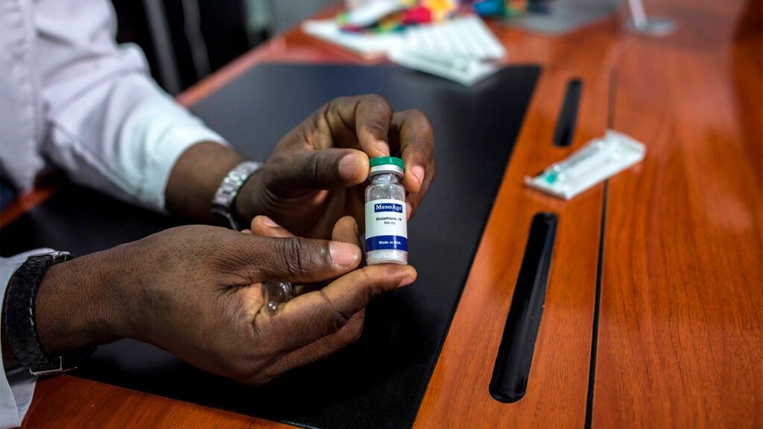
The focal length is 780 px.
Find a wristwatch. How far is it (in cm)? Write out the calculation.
Position in the image: (231, 193)
Opposite edges: (219, 223), (247, 161)
Apparent span = √((247 - 219)² + (223 - 161)²) = 68 px
True span ≈ 4.4 cm
Depth = focal length × true span / apparent span = 780 × 4.4 / 68 = 50.5 cm
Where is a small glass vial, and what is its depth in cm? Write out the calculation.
Position in the image: (386, 213)
Opposite edges: (385, 157), (387, 262)
Apparent span = √((387 - 385)² + (262 - 157)²) = 105 px
True span ≈ 5.2 cm
Depth = focal length × true span / apparent span = 780 × 5.2 / 105 = 38.6 cm
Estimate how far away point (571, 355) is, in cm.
38.4
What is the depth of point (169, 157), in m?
0.543
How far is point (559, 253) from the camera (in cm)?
45.3
